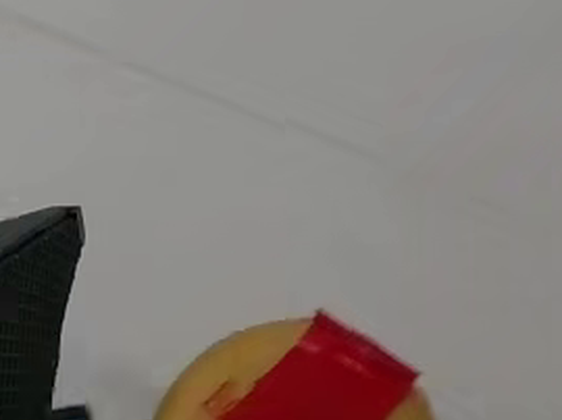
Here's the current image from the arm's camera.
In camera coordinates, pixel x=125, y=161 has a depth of 35 centimeters.
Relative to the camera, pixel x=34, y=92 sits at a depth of 39 centimeters.
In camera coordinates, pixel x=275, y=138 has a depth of 35 centimeters.
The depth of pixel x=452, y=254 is 30 centimeters.
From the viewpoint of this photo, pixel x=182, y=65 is 39 centimeters away.
